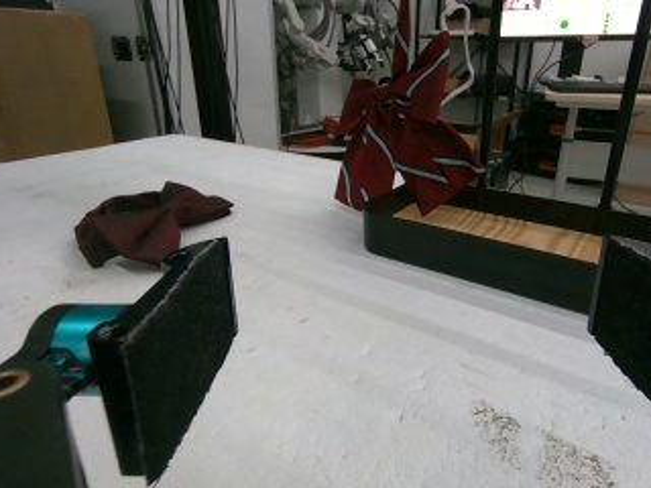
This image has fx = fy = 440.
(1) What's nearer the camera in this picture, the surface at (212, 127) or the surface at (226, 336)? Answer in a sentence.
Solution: The surface at (226, 336) is closer.
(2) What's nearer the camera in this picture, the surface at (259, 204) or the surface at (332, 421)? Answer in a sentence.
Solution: The surface at (332, 421) is closer.
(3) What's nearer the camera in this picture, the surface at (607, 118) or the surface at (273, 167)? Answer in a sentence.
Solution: The surface at (273, 167) is closer.
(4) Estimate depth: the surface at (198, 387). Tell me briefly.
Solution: Estimated at 83 millimeters.
